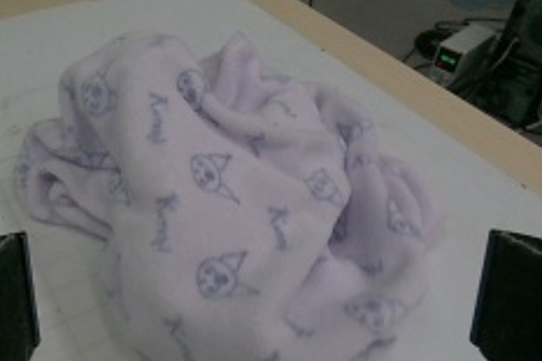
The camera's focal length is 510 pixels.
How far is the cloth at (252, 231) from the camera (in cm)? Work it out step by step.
Real size ≈ 19.7 cm
Edges: (61, 113), (398, 321)
Apparent size = √((398 - 61)² + (321 - 113)²) = 396 px
Depth = focal length × real size / apparent size = 510 × 19.7 / 396 = 25.4 cm
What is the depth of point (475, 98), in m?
1.479
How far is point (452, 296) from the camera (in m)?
0.260
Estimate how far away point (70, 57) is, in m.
0.424
